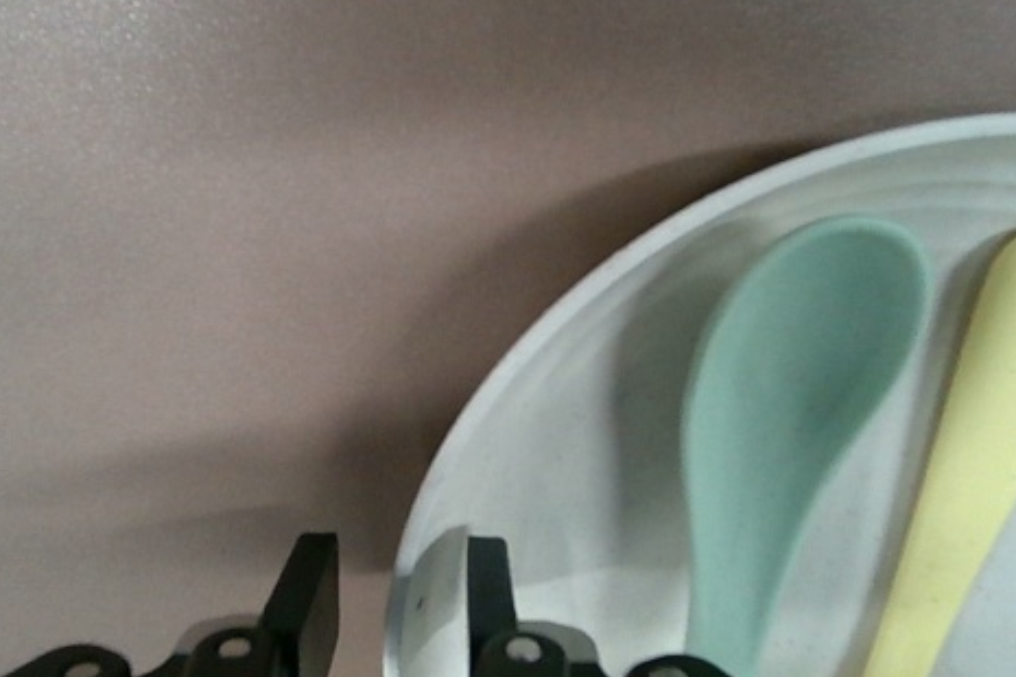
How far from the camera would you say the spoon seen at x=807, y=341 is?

5.7 in

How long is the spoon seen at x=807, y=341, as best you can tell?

3.0 in

